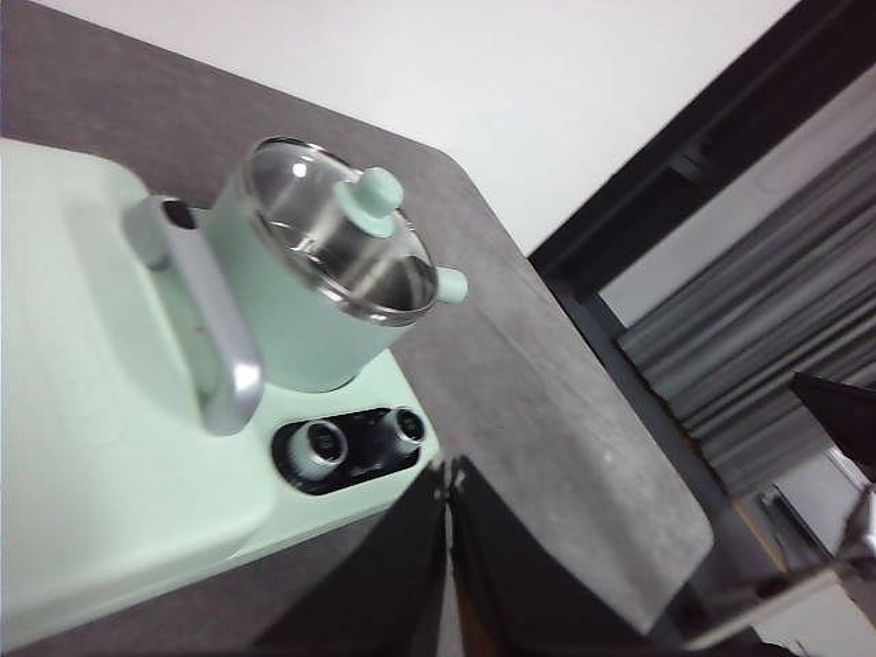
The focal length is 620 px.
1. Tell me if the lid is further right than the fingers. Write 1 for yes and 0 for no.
0
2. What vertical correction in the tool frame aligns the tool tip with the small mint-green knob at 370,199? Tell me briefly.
1.0 cm up.
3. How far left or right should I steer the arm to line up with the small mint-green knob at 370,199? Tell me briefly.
5.1 cm left to line up with the small mint-green knob at 370,199.
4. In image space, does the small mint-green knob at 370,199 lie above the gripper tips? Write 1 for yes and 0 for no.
1.
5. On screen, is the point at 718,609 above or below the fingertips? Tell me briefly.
In the image, the point at 718,609 is below the fingertips.
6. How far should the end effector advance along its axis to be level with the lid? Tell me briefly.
Still 29.5 cm.
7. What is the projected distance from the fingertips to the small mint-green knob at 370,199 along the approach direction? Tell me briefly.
Around 29.8 cm forward.
